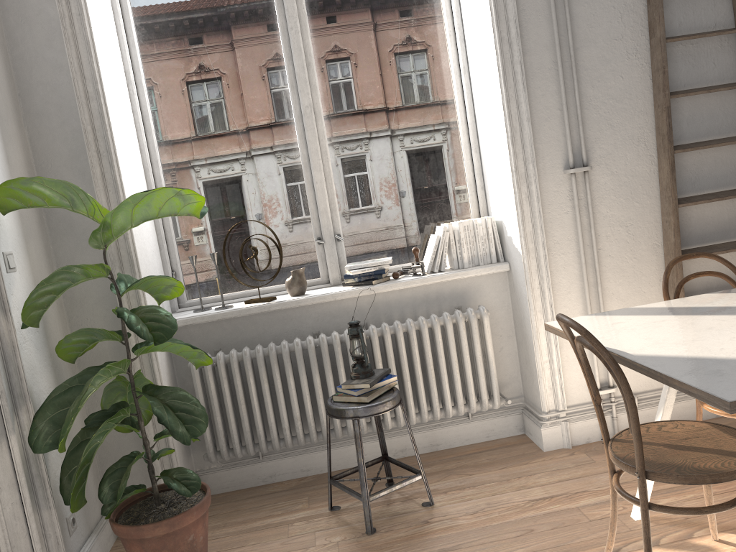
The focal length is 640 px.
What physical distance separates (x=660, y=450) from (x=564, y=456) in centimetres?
115

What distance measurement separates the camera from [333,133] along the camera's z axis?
11.3ft

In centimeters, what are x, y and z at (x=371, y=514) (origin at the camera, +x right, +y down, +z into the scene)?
(1, 97, 265)

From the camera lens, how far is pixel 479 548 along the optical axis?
7.93ft

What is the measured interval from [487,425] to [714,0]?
2.39m

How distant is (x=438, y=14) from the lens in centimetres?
343

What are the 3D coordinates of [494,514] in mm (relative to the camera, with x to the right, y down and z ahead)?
(527, 970, 2648)

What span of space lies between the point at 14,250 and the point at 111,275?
0.42 metres

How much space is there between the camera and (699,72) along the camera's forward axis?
3.10 meters

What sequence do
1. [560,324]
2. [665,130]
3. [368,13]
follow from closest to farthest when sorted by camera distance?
[560,324] < [665,130] < [368,13]

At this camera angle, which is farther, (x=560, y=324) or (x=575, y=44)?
(x=575, y=44)

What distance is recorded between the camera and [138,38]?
3.28m

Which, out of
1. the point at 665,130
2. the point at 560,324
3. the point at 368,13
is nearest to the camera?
the point at 560,324

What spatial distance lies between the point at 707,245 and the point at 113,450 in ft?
10.0

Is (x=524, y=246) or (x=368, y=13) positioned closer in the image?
(x=524, y=246)

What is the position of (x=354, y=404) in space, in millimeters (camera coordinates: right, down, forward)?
(-57, 525, 2724)

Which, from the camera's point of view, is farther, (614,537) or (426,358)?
(426,358)

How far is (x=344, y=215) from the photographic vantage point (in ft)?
11.4

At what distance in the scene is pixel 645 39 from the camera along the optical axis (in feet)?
10.0

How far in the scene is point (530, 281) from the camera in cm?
309

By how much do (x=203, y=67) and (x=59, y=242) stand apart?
1180mm

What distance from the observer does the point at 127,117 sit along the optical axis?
3148mm

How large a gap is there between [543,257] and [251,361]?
4.94 ft
